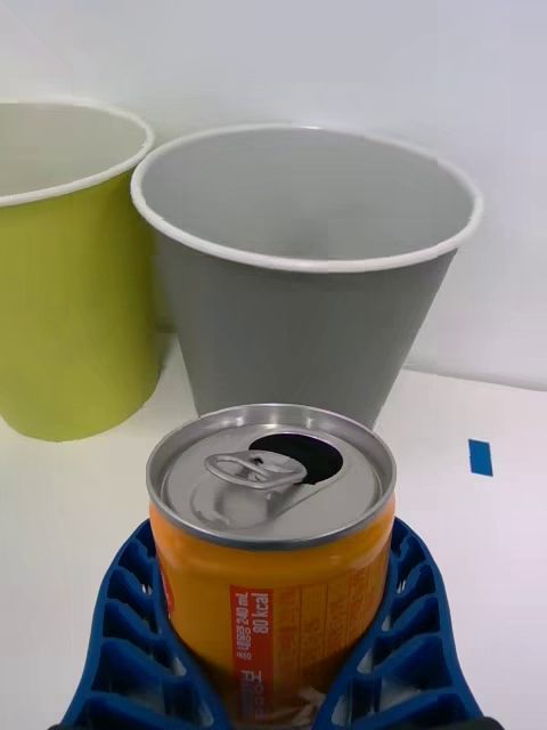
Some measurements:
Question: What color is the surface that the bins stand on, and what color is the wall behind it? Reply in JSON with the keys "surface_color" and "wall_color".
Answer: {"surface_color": "white", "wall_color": "white"}

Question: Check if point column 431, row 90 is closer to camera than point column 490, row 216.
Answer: Yes

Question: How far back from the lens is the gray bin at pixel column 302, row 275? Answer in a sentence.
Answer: The camera sees the gray bin at pixel column 302, row 275 at a depth of 20.0 centimeters.

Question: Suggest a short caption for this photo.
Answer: Gripper holding an opened can near two bins

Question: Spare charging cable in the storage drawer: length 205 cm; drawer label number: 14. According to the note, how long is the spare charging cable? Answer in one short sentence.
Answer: The spare charging cable is 205 cm long.

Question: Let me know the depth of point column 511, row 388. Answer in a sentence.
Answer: Looking through the camera, point column 511, row 388 is about 47.0 centimeters away.

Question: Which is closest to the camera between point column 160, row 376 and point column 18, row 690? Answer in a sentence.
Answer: In this photo, of point column 160, row 376 and point column 18, row 690, the one closer to the camera is point column 18, row 690.

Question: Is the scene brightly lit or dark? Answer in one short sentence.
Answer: The scene is brightly lit.

